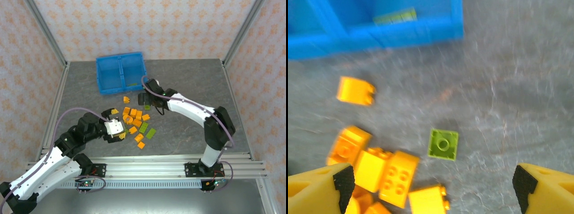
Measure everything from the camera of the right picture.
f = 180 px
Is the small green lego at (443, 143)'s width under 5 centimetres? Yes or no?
yes

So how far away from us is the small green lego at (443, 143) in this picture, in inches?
8.0 inches

